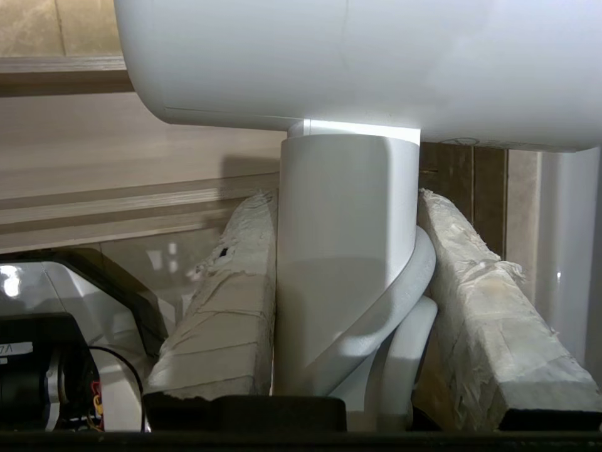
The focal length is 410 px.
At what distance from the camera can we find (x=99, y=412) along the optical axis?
2.470ft

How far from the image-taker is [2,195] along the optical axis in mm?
624

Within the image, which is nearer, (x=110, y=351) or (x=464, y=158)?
(x=464, y=158)

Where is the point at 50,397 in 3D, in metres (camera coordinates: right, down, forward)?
(-0.455, 0.312, 0.743)

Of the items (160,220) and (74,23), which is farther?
(74,23)

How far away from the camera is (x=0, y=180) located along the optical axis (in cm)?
61.9

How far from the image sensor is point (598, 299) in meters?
0.485

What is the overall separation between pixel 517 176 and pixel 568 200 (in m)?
0.065

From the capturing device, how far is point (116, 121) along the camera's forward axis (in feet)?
2.116

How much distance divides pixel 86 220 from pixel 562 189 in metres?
0.570

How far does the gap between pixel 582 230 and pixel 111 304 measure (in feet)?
2.413

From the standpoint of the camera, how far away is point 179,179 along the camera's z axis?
0.686 metres

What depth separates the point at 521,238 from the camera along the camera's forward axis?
0.475 m

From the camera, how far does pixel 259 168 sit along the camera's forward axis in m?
0.718

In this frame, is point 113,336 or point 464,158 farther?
point 113,336

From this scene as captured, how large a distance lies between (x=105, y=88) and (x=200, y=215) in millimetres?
284

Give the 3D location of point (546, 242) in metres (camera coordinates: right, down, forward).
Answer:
(0.294, 0.020, 0.469)

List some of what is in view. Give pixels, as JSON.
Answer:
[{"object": "white cord", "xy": [408, 294]}, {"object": "hair dryer", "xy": [353, 62]}]
